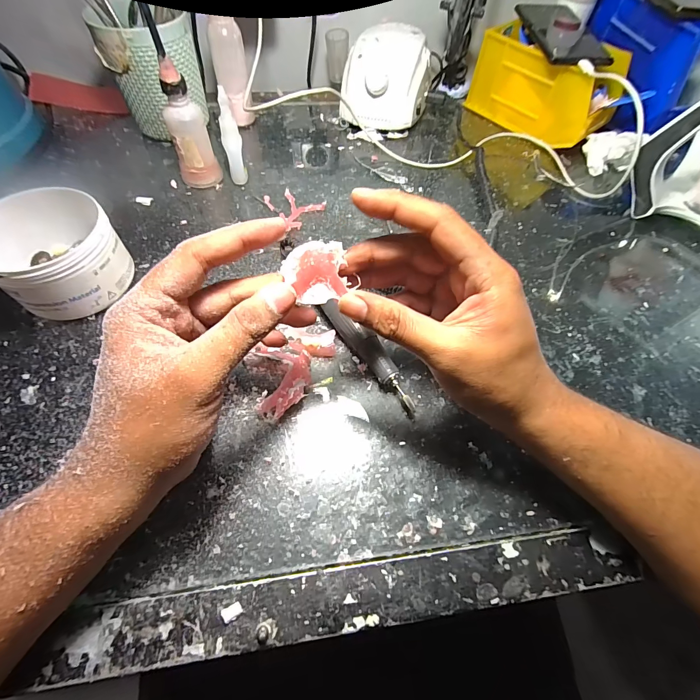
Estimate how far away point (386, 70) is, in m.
0.415
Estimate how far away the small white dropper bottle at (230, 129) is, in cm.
36.3
